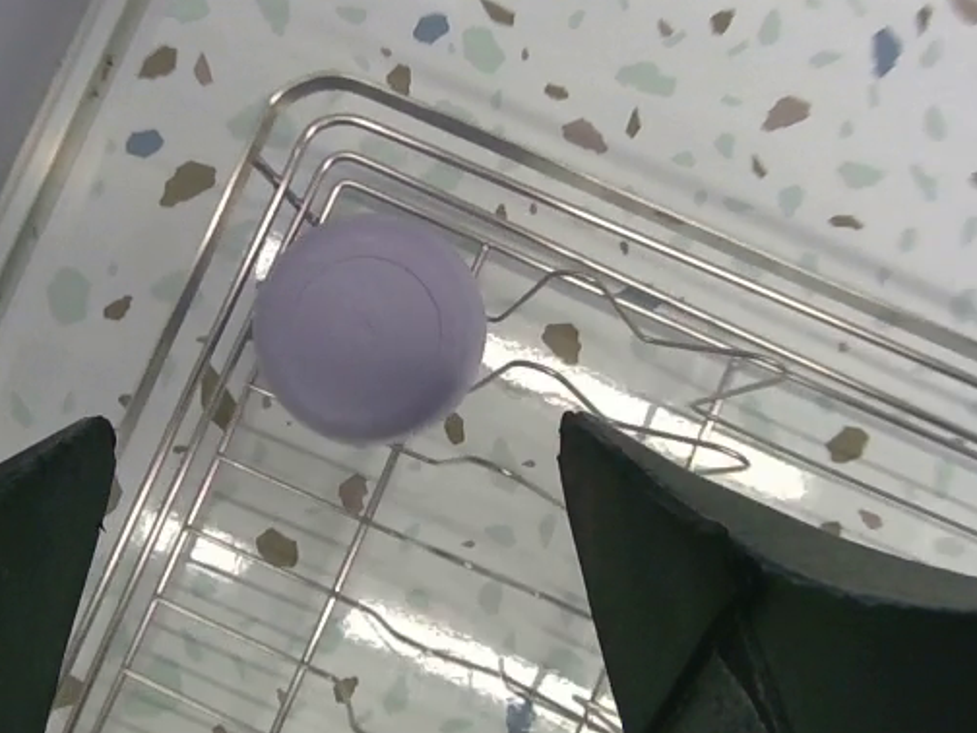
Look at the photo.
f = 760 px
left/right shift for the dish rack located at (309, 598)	2.1 cm left.
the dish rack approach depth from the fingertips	3.7 cm.
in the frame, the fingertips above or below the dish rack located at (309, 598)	Above.
